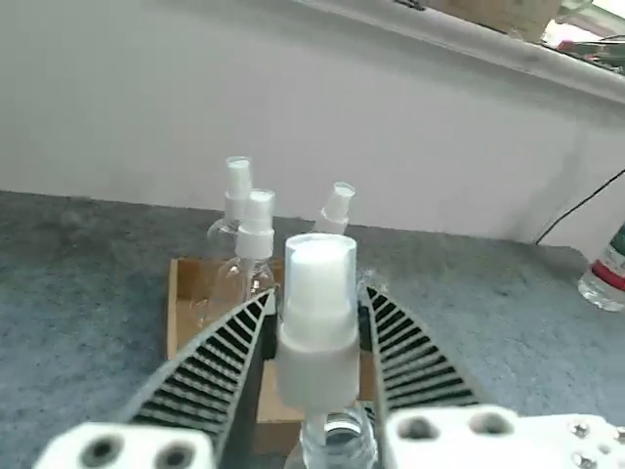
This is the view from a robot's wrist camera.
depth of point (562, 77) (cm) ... 48.5
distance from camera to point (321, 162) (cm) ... 50.0
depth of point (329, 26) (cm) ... 41.3
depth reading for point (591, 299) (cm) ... 55.4
